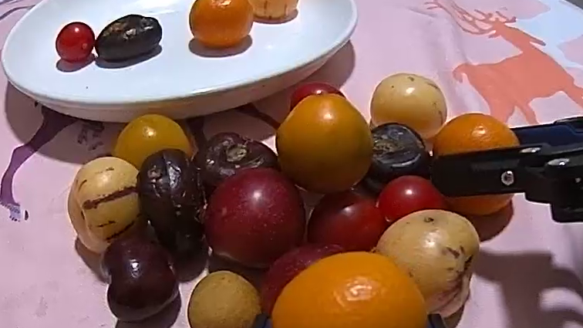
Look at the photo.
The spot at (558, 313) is 0.0 inches above the table.
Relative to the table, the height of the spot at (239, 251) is 1.0 inches.
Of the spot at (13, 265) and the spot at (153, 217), the spot at (153, 217) is higher.
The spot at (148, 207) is 1.2 inches above the table.
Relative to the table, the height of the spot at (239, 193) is 1.5 inches.
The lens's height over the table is 5.8 inches.
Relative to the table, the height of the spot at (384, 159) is 0.7 inches.
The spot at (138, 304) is 0.6 inches above the table.
